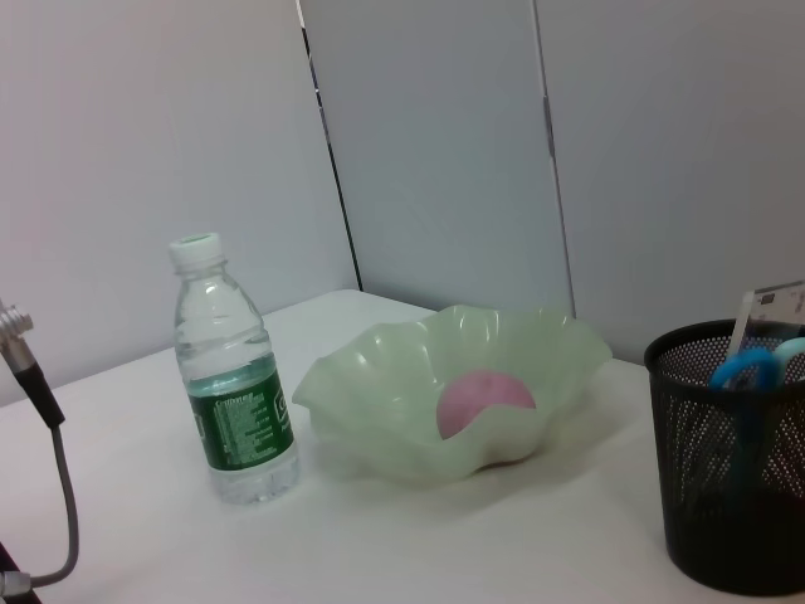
The bottle is approximately 6cm in width.
Of the bottle and the ruler, the one nearer the lens is the ruler.
Of the two, the pale green fruit plate and the peach, the farther is the pale green fruit plate.
The true length of the bottle, not its pixel size, is 18cm.
